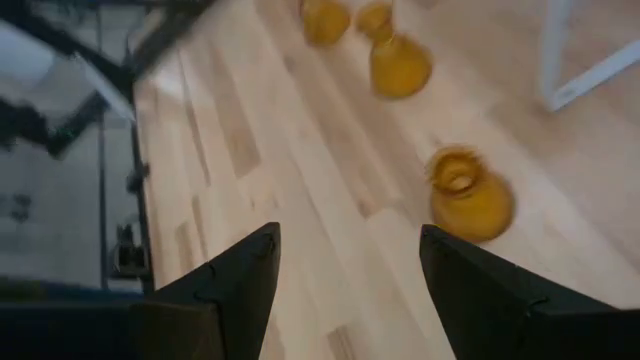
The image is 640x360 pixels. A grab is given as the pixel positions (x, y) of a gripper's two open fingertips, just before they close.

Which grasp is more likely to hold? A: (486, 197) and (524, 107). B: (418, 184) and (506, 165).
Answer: B

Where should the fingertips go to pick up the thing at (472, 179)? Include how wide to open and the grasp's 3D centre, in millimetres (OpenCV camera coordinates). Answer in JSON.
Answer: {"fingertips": [[418, 217], [515, 165]], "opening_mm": 84, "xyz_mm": [116, 9, 259]}

